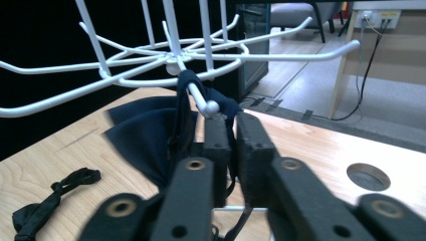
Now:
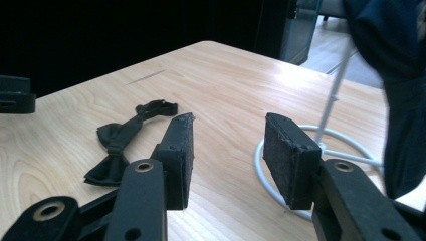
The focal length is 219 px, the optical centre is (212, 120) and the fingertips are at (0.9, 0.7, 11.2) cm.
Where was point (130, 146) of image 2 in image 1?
[46, 226]
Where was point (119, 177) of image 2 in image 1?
out of view
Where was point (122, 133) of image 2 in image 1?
[34, 216]
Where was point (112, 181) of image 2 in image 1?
out of view
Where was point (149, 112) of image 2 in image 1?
[68, 186]
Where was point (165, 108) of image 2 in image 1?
[87, 177]
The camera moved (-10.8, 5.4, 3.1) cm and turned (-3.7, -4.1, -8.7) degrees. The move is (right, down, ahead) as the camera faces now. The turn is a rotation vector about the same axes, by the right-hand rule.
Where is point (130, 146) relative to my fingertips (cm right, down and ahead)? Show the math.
In image 1: (46, 226)
Lens distortion: small
Without the rotation = (46, 226) rotated by (3.7, 4.1, 8.7) degrees = (61, 181)
Shift in x = 61 − 130 = -69 px
Pixels from centre = 61 − 212 = -151 px
Depth = (focal length × move right − pixels from centre × move ahead) / shift = (219 × (-10.8) − (-151) × 3.1) / (-69) = (-2365.2 − (-468.1)) / (-69) = -1897.1 / (-69) = 27.5 cm
Right of the camera ≈ -10.4 cm
Down from the camera ≈ 3.4 cm
From the fingertips = (right, down, depth) − fingertips = (-10.4, 3.4, 27.5) − (0.9, 0.7, 11.2) = (-11.3, 2.7, 16.3) cm
Between the fingers? no
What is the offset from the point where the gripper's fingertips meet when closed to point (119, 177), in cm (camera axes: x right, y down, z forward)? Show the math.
In image 1: out of view, so can't triangulate
Depth ≈ 22.3 cm
Right of the camera = (x − centre x) × depth / focal length = (119 − 212) × 22.3 / 219 = -9.5 cm
Down from the camera = (y − centre y) × depth / focal length = (177 − 120) × 22.3 / 219 = 5.8 cm
From the fingertips = (right, down, depth) − fingertips = (-9.5, 5.8, 22.3) − (0.9, 0.7, 11.2) = (-10.4, 5.1, 11.1) cm
Between the fingers? no
